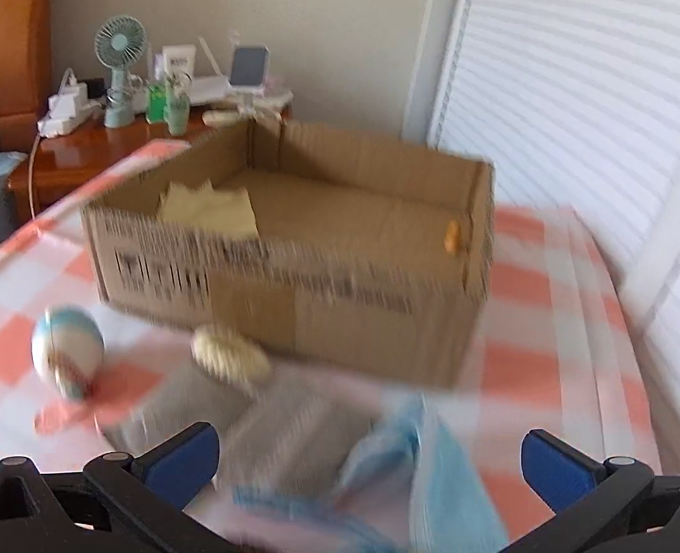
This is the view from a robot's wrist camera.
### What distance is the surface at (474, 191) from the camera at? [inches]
17.2 inches

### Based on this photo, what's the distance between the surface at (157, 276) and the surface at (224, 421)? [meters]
0.100 meters

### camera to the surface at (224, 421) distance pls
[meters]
0.223 meters

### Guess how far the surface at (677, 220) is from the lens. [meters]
0.324 meters

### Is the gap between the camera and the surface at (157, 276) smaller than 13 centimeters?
no

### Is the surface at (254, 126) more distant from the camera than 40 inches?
no

